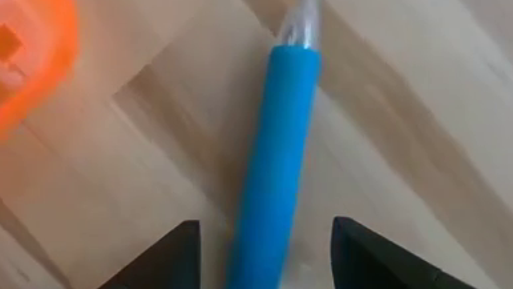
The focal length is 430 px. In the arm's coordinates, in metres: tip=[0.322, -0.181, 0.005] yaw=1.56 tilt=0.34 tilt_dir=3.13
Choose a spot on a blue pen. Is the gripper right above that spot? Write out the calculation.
Blue pen: pixel (275, 161)
Spot straight below the gripper: (264, 235)
Error right in the image ≈ 0.002 m
Error up in the image ≈ 0.019 m
Image right, in the arm's axes = (cos(yaw), sin(yaw)) = (cos(1.56), sin(1.56)) = (0.011, 1.000)
Image up, in the arm's axes = (-sin(yaw), cos(yaw)) = (-1.000, 0.011)
Move = error right × image right + error up × image up = 0.002 × (0.011, 1.000) + 0.019 × (-1.000, 0.011) = (-0.019, 0.002) m
New position = tip + move = (0.322, -0.181) + (-0.019, 0.002) = (0.303, -0.179) m
Distance to move = √((-0.019)² + 0.002²) = 0.019 m
Lined up (within 0.02 m)? 0.019 < 0.02, so yes
